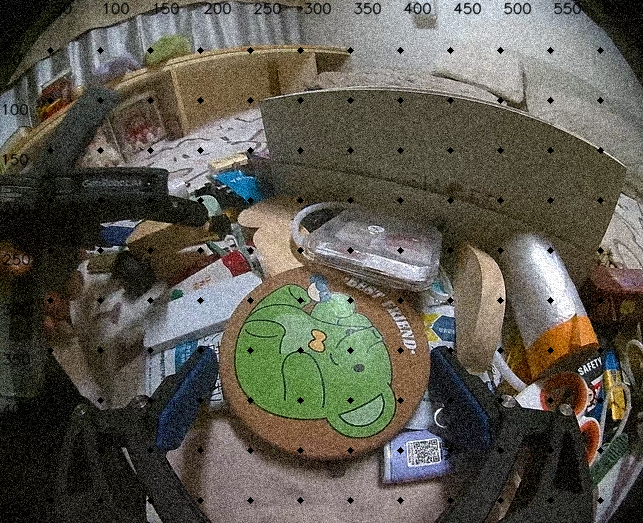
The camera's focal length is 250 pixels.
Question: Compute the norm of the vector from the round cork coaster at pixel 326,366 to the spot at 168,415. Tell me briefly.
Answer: Close to 6.5 cm.

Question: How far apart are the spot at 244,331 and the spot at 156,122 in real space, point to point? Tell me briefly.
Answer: About 87.1 cm, straight-line.

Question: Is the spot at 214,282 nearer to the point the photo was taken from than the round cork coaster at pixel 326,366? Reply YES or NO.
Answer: NO.

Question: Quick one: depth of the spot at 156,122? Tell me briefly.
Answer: The camera is 55.9 cm from the spot at 156,122.

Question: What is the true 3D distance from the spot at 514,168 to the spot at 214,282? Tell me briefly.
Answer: Estimated: 20.5 cm.

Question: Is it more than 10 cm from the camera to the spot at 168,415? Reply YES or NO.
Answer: NO.

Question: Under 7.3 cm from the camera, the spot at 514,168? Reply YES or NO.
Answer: NO.

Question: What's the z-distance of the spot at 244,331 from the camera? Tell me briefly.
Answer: Around 10.9 cm.

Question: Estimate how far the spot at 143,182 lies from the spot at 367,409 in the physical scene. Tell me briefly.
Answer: About 14.8 cm apart.

